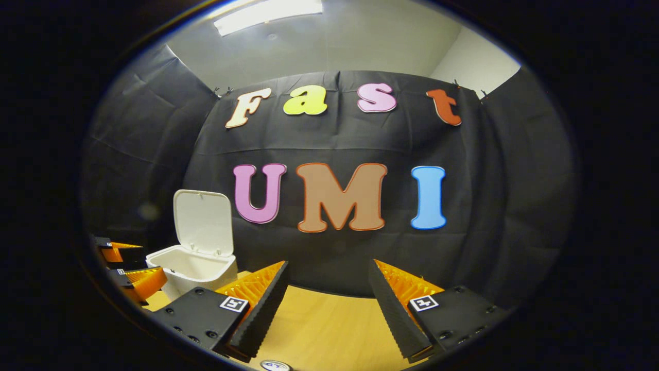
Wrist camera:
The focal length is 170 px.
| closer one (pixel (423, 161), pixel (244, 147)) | Pixel (423, 161) |
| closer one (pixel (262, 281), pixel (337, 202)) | Pixel (262, 281) |
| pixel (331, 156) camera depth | 678 millimeters |
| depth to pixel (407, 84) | 674 millimeters |
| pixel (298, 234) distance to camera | 683 millimeters |
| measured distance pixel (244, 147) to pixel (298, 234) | 553 millimeters |
